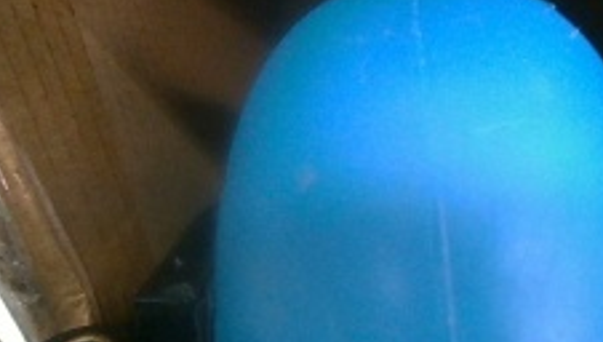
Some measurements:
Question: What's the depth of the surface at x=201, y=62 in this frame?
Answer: about 128 millimetres

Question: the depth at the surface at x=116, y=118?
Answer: about 89 millimetres

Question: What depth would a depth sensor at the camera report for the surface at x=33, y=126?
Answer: about 70 millimetres

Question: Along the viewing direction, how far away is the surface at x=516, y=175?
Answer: about 69 millimetres

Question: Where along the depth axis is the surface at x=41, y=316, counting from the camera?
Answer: about 68 millimetres

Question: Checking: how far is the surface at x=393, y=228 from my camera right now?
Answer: about 69 millimetres

